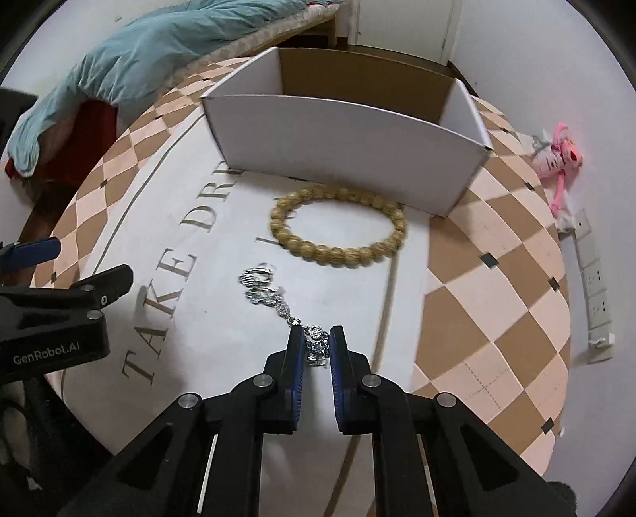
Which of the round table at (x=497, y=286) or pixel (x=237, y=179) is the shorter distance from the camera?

round table at (x=497, y=286)

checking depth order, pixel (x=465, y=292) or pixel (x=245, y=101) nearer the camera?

pixel (x=245, y=101)

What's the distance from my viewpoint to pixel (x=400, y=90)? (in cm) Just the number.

17.6

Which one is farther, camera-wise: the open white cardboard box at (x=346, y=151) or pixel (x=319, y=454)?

open white cardboard box at (x=346, y=151)

